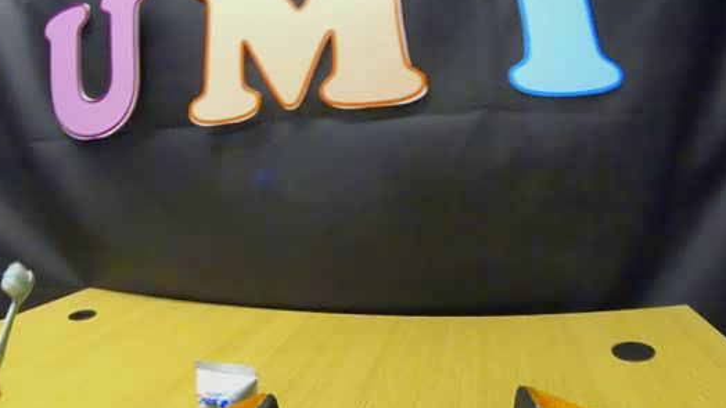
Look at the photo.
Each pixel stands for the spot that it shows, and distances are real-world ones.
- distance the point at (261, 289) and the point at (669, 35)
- Looks like 32.6 inches.
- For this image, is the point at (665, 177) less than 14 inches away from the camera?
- No.
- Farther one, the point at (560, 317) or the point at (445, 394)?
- The point at (560, 317) is the farther one.
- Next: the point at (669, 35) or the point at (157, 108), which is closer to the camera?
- The point at (669, 35), it seems.
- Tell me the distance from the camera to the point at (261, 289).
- About 28.8 inches from the camera.
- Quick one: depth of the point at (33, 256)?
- Estimated at 32.0 inches.
